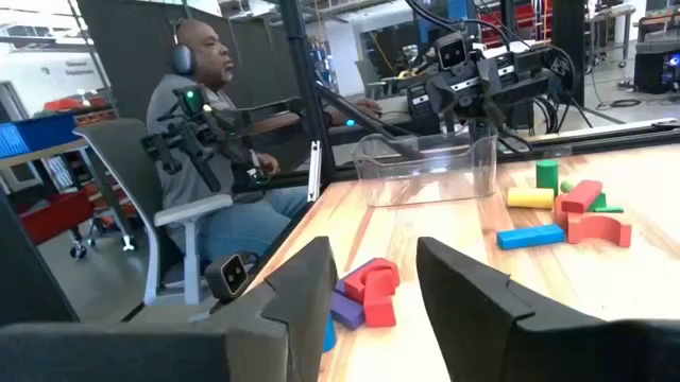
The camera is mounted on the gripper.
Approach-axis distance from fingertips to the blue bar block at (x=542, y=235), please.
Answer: Approximately 29.0 centimeters.
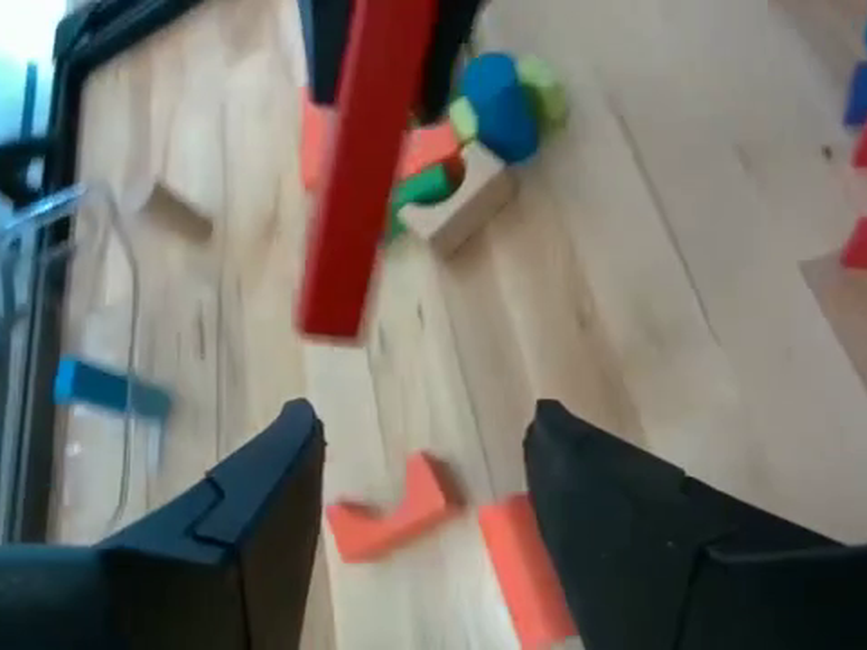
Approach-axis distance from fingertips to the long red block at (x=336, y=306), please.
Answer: Approximately 2.0 centimeters.
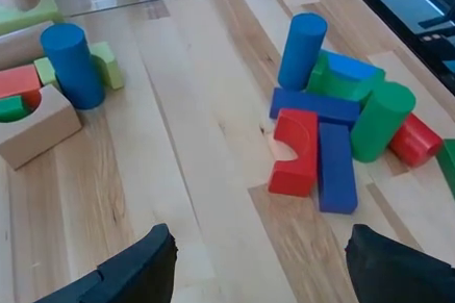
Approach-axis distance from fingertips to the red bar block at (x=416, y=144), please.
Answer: Approximately 15.7 centimeters.
